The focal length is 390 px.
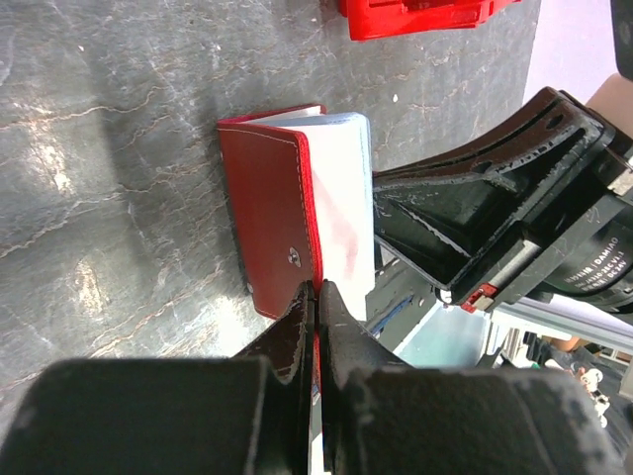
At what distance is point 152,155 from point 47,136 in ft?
0.125

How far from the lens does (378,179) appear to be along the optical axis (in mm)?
198

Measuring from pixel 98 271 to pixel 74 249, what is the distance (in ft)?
0.044

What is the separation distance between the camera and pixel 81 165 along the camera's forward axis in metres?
0.139

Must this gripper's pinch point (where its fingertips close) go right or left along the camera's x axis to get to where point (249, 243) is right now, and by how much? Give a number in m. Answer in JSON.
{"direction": "left", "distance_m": 0.035}

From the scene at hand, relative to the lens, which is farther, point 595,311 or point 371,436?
point 595,311

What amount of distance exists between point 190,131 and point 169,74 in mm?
24

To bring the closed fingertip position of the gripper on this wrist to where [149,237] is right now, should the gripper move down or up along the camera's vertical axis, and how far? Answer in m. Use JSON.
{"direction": "up", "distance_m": 0.020}

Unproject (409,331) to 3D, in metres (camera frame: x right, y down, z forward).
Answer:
(0.104, 0.110, 0.460)

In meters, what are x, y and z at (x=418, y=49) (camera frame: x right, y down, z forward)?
(0.080, -0.157, 0.320)

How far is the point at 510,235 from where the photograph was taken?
175 mm

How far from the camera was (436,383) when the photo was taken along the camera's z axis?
3.2cm

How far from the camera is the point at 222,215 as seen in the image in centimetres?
19.7

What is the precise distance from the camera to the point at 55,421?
0.030m

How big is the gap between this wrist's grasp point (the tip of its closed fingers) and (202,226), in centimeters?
7.4

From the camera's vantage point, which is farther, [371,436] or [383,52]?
[383,52]

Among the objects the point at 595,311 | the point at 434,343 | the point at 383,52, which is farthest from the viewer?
the point at 595,311

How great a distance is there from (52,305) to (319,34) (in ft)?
0.624

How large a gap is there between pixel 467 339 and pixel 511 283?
2.084 feet

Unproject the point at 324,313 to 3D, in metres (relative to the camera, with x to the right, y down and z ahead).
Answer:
(0.001, 0.021, 0.108)

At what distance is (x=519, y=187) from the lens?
17.3cm

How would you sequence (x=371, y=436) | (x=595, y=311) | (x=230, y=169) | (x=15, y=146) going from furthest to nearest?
(x=595, y=311) > (x=230, y=169) > (x=15, y=146) > (x=371, y=436)

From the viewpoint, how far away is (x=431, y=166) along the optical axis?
19.3cm

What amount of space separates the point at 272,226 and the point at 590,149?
13.4 centimetres

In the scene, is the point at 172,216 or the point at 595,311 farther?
the point at 595,311

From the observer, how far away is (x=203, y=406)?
0.102 feet

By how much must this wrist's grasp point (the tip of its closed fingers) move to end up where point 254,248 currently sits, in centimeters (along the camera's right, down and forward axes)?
(-3.2, -1.4, 4.6)
